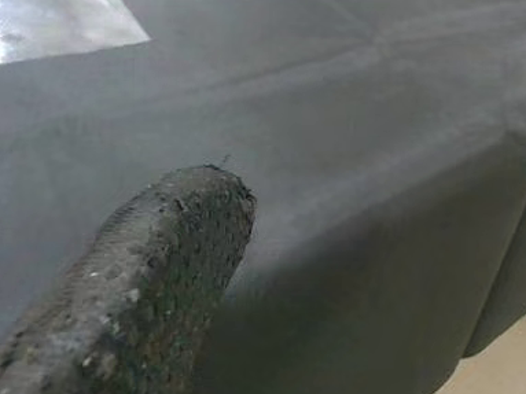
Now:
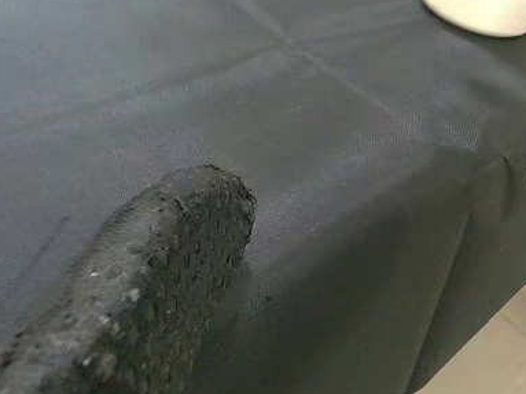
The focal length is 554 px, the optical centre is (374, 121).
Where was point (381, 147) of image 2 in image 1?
[457, 128]
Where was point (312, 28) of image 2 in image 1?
[395, 30]
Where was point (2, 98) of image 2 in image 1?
[161, 70]
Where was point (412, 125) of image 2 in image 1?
[483, 113]
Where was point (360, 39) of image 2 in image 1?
[436, 41]
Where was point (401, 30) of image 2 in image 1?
[471, 36]
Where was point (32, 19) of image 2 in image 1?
[174, 13]
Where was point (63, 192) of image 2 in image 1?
[216, 141]
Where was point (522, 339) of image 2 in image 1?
out of view
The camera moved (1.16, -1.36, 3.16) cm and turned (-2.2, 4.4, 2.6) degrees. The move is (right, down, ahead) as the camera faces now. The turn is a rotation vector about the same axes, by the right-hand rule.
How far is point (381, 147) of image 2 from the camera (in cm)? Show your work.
In image 1: (457, 128)
Lens distortion: small
With the camera's turn undone = (457, 128) rotated by (2.2, -4.4, -2.6) degrees = (414, 104)
Shift in y = 104 - 147 = -43 px
Pixels from centre = 104 - 121 = -17 px
Depth = (focal length * move down - pixels from centre * move ahead) / shift = (554 * (-1.36) - (-17) * 3.16) / (-43) = (-753.44 - (-53.72)) / (-43) = -699.72 / (-43) = 16.3 cm
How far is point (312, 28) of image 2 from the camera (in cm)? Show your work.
In image 1: (395, 30)
Lens distortion: small
With the camera's turn undone = (395, 30) rotated by (2.2, -4.4, -2.6) degrees = (348, 8)
Shift in x = 348 - 312 = 36 px
Pixels from centre = 348 - 374 = -26 px
Depth = (focal length * move right - pixels from centre * move ahead) / shift = (554 * 1.16 - (-26) * 3.16) / 36 = (642.64 - (-82.16)) / 36 = 724.8 / 36 = 20.1 cm
